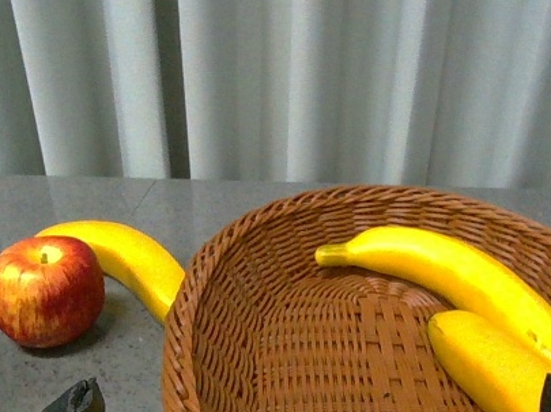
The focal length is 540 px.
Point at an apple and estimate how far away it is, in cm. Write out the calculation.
Pixel: (48, 276)
Opposite edges: (43, 235), (52, 345)
Apparent size = √((52 - 43)² + (345 - 235)²) = 110 px
True size ≈ 7.4 cm
Depth = focal length × true size / apparent size = 540 × 7.4 / 110 = 36.3 cm
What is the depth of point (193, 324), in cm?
28.2
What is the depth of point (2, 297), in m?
0.33
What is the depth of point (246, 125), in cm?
64.2
